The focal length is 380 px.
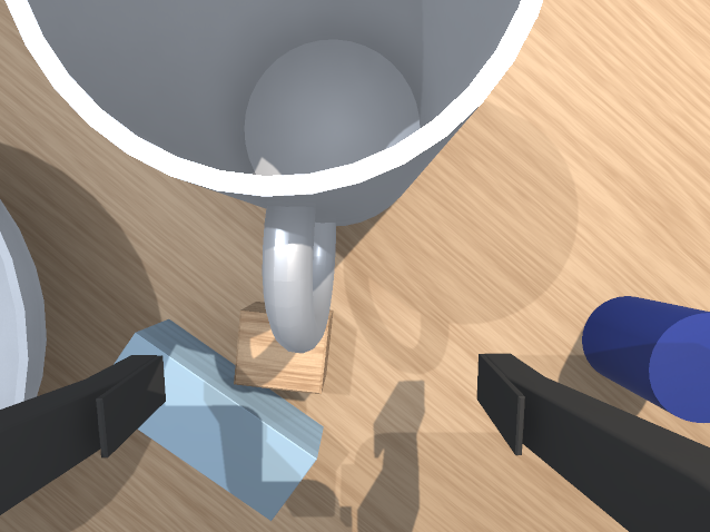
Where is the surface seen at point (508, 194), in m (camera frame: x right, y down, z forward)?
(0.068, -0.032, 0.166)

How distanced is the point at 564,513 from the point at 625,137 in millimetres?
172

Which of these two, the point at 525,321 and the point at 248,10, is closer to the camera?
the point at 248,10

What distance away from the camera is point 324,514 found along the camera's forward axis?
0.177m

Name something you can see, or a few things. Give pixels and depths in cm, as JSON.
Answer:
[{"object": "cylinder", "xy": [654, 353], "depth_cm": 12.9}, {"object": "mug", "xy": [280, 106], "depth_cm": 16.1}, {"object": "block", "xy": [275, 361], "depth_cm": 14.8}]

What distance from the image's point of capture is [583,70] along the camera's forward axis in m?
0.162

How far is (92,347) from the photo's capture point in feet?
0.570

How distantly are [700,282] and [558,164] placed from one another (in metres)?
0.082

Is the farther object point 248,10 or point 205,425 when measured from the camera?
point 205,425

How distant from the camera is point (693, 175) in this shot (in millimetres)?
164

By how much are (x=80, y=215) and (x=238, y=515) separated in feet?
0.514

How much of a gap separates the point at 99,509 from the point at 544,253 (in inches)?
9.39

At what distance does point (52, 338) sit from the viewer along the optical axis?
17.4 cm

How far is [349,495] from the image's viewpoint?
176 millimetres

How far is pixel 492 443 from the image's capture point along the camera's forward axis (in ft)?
0.568

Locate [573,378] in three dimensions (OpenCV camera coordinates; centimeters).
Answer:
(9.9, 5.1, 17.1)

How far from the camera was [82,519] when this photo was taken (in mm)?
179

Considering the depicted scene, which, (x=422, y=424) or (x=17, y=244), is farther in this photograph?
(x=422, y=424)
